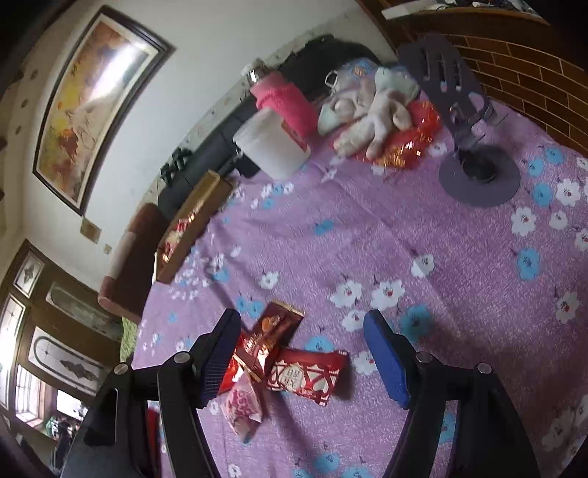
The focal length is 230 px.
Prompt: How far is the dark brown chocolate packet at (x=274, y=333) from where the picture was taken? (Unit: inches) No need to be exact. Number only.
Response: 8

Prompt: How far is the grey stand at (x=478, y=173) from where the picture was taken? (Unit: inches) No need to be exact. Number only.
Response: 6

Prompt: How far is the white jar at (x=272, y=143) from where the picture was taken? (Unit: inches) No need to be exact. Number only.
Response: 12

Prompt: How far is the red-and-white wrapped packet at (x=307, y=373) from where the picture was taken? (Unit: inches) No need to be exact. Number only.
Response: 6

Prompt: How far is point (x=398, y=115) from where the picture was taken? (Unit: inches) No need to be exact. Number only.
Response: 9

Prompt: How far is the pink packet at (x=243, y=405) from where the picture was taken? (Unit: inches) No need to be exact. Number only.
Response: 6

